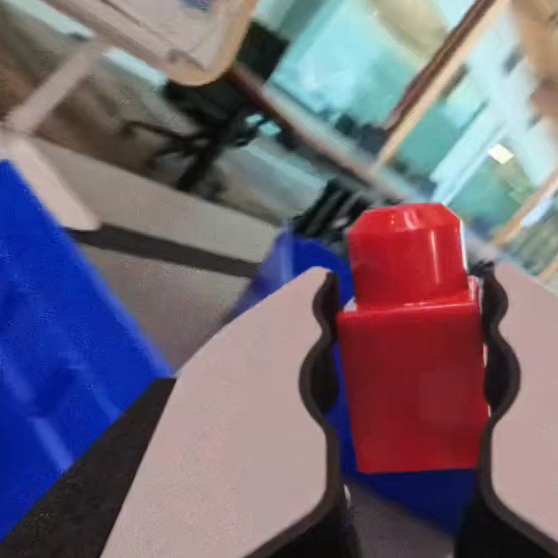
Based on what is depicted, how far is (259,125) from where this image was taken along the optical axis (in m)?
3.517

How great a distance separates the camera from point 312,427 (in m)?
0.083

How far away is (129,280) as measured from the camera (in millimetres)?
514

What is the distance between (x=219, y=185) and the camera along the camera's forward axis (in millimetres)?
3986

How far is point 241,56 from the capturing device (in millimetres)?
3290

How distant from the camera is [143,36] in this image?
486 millimetres
